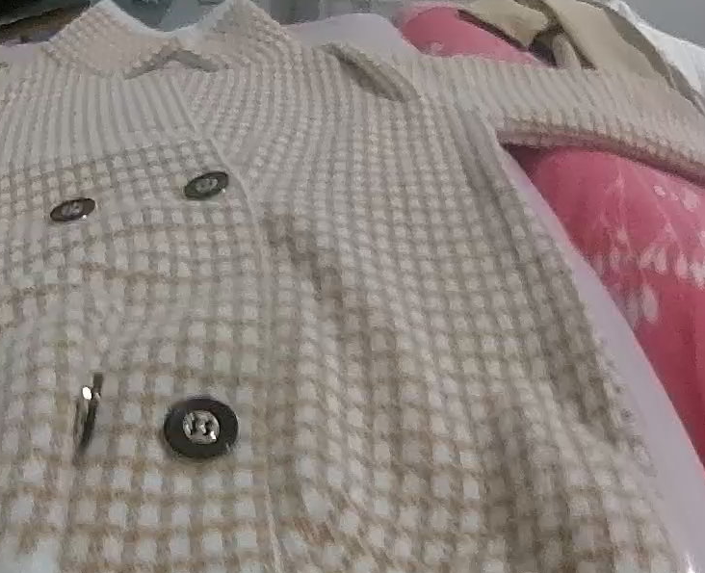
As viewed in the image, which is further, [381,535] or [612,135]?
[612,135]

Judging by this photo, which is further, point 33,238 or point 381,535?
point 33,238

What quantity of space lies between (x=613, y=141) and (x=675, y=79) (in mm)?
223

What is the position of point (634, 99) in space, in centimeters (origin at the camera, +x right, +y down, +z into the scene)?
(27.8, -19.7, 52.1)

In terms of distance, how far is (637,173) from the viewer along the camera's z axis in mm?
445

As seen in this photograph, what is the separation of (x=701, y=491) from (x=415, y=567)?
0.468 ft

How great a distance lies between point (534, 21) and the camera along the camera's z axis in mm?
607

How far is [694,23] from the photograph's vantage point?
6.094 feet

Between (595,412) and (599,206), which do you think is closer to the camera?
(595,412)

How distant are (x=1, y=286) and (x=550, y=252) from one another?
279mm

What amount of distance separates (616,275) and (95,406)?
1.066 feet

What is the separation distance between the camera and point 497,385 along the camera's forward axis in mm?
259

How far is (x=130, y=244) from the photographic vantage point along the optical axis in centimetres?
29.8

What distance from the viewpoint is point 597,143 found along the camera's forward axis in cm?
45.8

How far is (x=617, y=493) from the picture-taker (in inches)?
7.35

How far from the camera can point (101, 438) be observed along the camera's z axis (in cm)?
19.3

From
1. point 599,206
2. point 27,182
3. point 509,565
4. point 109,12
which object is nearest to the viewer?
point 509,565

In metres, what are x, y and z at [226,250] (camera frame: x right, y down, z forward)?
(-0.063, -0.019, 0.299)

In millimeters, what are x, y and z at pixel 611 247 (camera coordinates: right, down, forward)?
(179, -35, 386)

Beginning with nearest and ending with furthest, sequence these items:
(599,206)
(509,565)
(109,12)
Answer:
(509,565)
(599,206)
(109,12)

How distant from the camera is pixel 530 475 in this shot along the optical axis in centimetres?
20.3

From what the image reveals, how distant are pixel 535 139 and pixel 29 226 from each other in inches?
14.51

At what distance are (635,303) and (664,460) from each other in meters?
0.142
